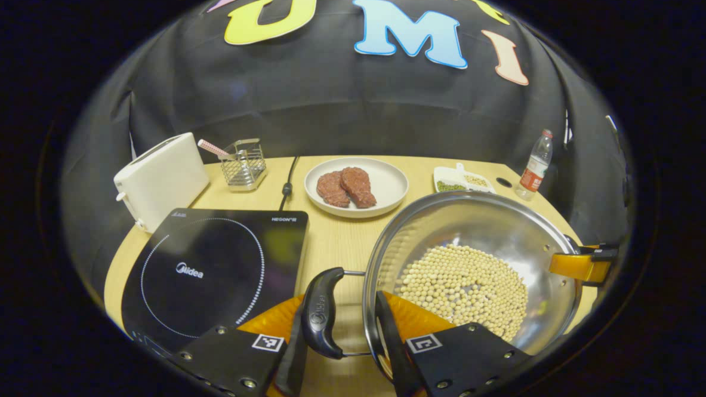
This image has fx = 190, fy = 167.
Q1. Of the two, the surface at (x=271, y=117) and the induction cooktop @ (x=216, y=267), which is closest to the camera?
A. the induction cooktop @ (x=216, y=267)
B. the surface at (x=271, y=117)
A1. A

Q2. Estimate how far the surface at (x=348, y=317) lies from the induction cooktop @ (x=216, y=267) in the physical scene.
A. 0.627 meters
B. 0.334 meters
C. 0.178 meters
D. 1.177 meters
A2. C

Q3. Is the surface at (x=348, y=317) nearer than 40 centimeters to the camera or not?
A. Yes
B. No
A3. A

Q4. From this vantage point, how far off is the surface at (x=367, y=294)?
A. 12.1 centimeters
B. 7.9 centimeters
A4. A

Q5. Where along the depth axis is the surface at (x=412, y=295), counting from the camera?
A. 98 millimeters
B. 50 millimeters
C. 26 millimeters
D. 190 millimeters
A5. D

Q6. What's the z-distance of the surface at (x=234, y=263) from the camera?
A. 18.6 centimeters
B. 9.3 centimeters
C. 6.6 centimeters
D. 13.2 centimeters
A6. A

